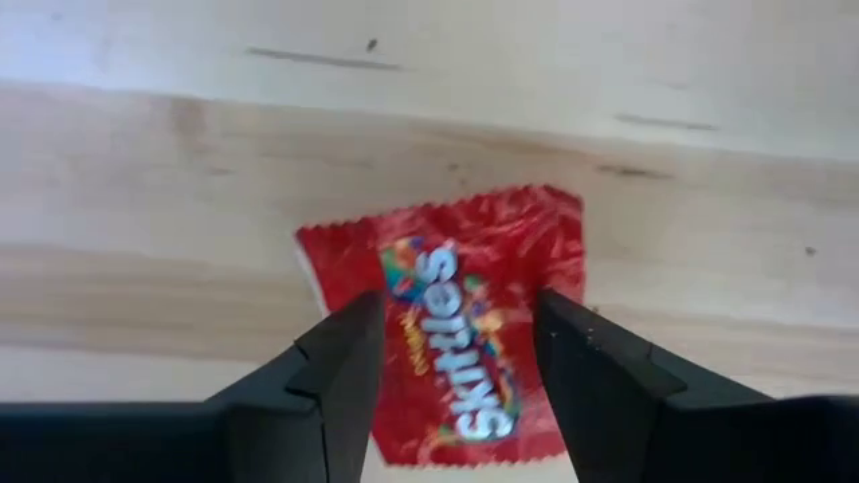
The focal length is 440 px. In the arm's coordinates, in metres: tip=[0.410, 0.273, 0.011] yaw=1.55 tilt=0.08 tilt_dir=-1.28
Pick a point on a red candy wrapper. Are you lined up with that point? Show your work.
Red candy wrapper: pixel (461, 259)
Where the gripper would land: (469, 314)
Offset right in the picture ≈ -0.003 m
Offset up in the picture ≈ 0.016 m
Picture right, in the arm's axes = (cos(yaw), sin(yaw)) = (cos(1.55), sin(1.55)) = (0.021, 1.000)
Picture up, in the arm's axes = (-sin(yaw), cos(yaw)) = (-1.000, 0.021)
Move = offset right × picture right + offset up × picture up = -0.003 × (0.021, 1.000) + 0.016 × (-1.000, 0.021) = (-0.016, -0.003) m
Target = tip + move = (0.410, 0.273) + (-0.016, -0.003) = (0.394, 0.270) m
Length of the move = √((-0.016)² + (-0.003)²) = 0.016 m
Lined up (within 0.02 m)? 0.016 < 0.02, so yes
